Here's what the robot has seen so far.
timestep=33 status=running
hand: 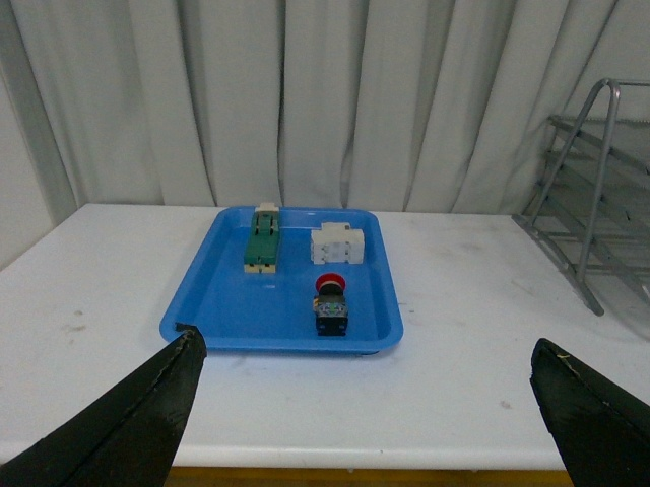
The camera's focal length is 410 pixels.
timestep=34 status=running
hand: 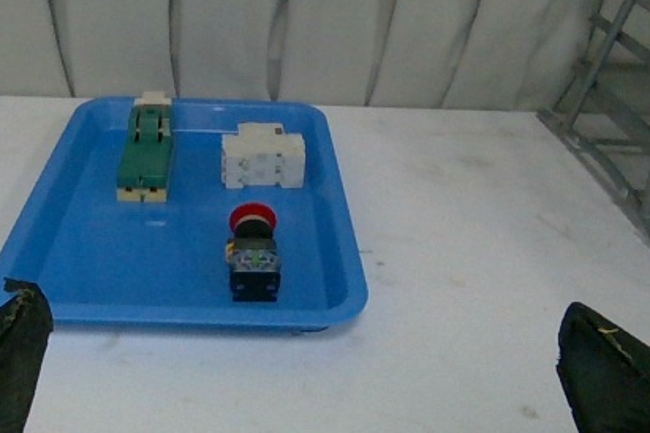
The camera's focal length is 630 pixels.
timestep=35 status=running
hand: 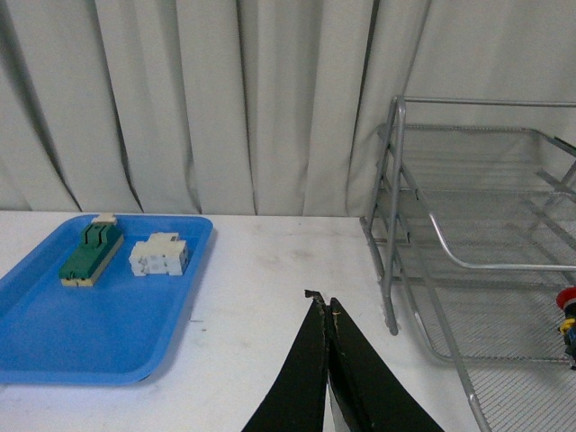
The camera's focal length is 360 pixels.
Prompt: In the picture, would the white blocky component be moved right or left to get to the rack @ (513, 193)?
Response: right

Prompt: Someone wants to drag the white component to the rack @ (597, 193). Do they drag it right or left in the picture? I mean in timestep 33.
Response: right

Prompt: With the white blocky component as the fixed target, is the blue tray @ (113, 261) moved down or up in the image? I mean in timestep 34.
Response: up

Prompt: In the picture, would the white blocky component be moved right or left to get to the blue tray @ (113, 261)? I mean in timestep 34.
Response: left

